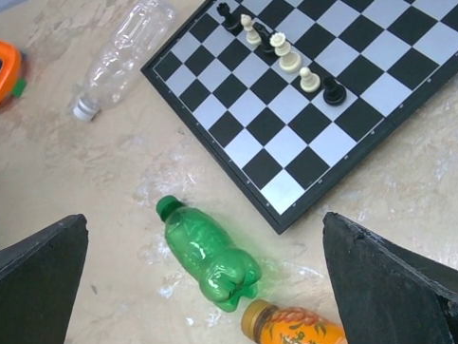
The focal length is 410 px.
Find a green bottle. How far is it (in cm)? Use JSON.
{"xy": [224, 271], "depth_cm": 39.1}
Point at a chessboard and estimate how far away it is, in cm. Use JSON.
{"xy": [386, 20], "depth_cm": 43.6}
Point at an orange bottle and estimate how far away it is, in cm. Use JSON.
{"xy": [302, 340], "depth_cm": 34.3}
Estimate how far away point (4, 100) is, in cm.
76.3
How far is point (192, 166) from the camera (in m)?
0.523
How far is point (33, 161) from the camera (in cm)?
67.3
